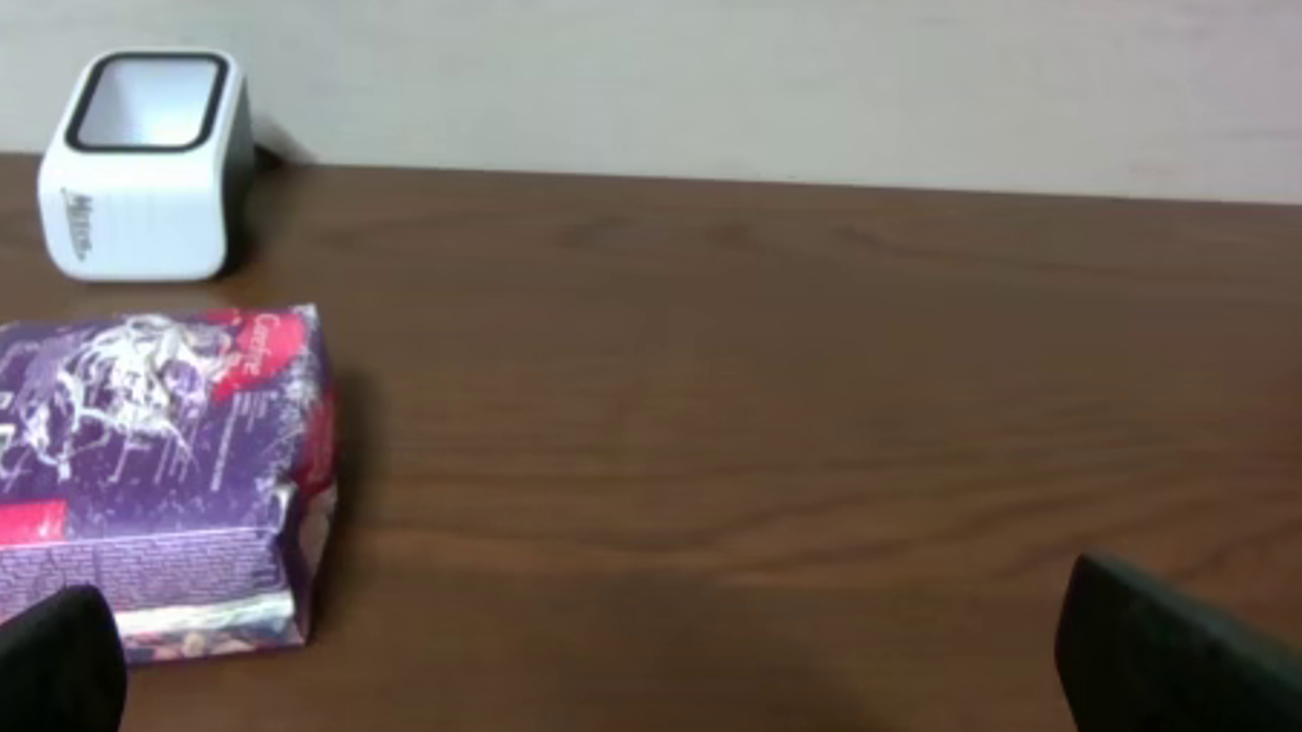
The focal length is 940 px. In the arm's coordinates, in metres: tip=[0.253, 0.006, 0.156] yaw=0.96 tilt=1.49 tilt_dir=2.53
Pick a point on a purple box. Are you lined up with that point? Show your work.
Purple box: pixel (125, 474)
Going straight down, the gripper lands: below the picture
Gap right in the picture ≈ -0.126 m
Gap up in the picture ≈ 0.146 m
Picture right, in the arm's axes = (cos(yaw), sin(yaw)) = (cos(0.96), sin(0.96)) = (0.574, 0.819)
Picture up, in the arm's axes = (-sin(yaw), cos(yaw)) = (-0.819, 0.574)
Move = gap right × picture right + gap up × picture up = -0.126 × (0.574, 0.819) + 0.146 × (-0.819, 0.574) = (-0.192, -0.019) m
New position = tip + move = (0.253, 0.006) + (-0.192, -0.019) = (0.061, -0.013) m
Distance to move = √((-0.192)² + (-0.019)²) = 0.193 m
Lined up (within 0.02 m)? 0.193 ≥ 0.02, so no
